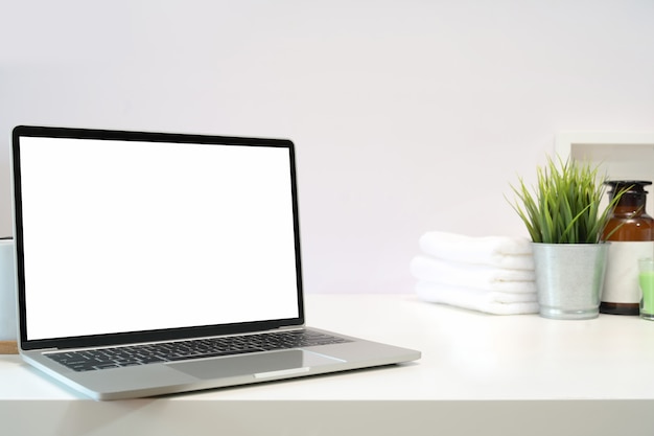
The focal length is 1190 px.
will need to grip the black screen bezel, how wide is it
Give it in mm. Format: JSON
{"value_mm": 271}
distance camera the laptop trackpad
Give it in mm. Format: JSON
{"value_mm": 1024}
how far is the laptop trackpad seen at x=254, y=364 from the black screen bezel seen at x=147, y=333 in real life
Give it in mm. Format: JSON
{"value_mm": 145}
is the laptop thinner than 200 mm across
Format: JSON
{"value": false}
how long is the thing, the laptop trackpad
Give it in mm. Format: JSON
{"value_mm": 147}
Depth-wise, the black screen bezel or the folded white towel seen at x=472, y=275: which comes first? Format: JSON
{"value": "black screen bezel"}
